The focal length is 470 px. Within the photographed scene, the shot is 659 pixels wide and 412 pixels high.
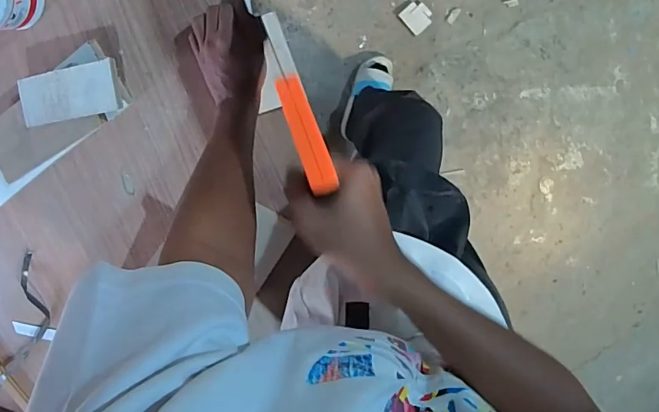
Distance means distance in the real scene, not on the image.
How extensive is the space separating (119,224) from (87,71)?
238 millimetres

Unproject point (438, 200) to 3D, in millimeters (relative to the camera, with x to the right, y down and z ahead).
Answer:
(128, -4, 546)

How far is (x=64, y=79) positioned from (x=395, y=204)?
1.473 ft

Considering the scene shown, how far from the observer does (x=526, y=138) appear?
141.3 cm

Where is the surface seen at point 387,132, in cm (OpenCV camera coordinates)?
(10.4, -13.0, 83.6)

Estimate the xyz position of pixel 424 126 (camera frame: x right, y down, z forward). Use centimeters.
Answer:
(15.5, -12.7, 75.2)

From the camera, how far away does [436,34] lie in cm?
130.5

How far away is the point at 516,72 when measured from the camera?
1332mm

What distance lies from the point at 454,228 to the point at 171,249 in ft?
1.085

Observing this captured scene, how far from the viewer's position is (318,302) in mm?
491

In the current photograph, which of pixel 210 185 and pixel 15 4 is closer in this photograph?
pixel 210 185

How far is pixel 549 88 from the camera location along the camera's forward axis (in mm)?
1351

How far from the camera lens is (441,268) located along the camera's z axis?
20.27 inches

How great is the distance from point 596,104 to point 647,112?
0.257 m

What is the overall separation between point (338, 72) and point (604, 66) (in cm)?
90.7

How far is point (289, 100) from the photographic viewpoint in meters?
0.391

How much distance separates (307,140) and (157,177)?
34.8 centimetres

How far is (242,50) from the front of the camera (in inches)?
20.23

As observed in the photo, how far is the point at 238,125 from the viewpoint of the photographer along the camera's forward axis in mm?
491
